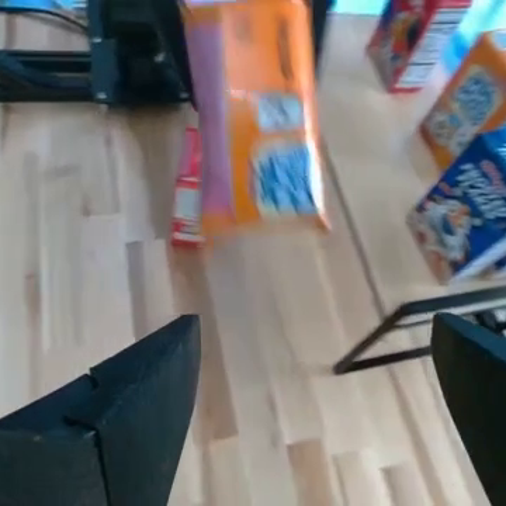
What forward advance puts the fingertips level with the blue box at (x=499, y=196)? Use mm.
226 mm

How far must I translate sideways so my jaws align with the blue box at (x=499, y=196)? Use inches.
Right by 5.8 in

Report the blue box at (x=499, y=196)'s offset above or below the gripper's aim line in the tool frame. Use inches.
Down by 0.8 in

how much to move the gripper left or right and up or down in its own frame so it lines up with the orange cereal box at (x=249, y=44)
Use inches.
Left by 0.8 in, up by 2.6 in

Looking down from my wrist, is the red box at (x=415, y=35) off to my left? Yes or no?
No

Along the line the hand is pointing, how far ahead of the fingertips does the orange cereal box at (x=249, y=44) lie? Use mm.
51 mm

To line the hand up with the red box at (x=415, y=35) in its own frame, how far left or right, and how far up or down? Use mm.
Right by 127 mm, up by 100 mm

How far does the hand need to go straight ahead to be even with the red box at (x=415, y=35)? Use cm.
41.6 cm

